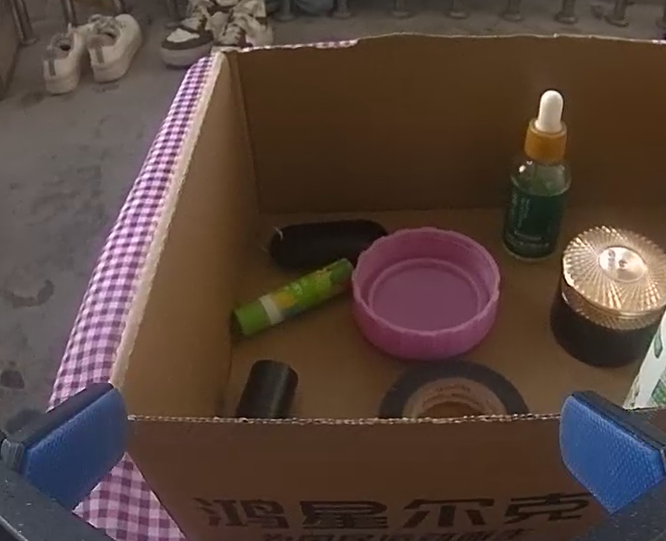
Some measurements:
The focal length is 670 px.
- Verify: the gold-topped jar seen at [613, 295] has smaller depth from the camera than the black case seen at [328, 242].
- Yes.
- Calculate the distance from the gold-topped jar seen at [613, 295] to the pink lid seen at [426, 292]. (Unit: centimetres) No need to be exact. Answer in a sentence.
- As the crow flies, the gold-topped jar seen at [613, 295] to the pink lid seen at [426, 292] is 9 centimetres.
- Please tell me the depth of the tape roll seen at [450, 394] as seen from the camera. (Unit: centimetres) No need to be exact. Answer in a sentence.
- Along the camera's viewing axis, the tape roll seen at [450, 394] is 28 centimetres out.
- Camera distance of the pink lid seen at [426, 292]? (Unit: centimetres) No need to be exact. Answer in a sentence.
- From the viewpoint of this photo, the pink lid seen at [426, 292] is 33 centimetres away.
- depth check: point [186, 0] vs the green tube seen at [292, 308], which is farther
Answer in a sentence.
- Of point [186, 0] and the green tube seen at [292, 308], the camera is farther from point [186, 0].
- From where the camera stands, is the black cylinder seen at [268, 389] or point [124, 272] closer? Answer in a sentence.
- Of point [124, 272] and the black cylinder seen at [268, 389], the one nearer the lens is the black cylinder seen at [268, 389].
